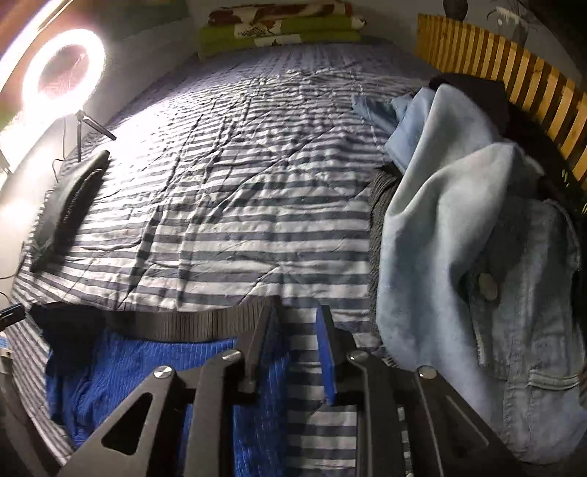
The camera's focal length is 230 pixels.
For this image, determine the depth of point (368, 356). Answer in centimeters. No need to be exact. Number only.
8

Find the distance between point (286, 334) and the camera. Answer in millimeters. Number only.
171

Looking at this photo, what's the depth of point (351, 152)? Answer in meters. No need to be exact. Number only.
0.25

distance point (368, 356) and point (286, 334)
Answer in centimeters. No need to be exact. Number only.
10

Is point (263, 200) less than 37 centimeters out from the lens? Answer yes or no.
Yes

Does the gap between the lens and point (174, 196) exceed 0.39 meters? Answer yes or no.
No

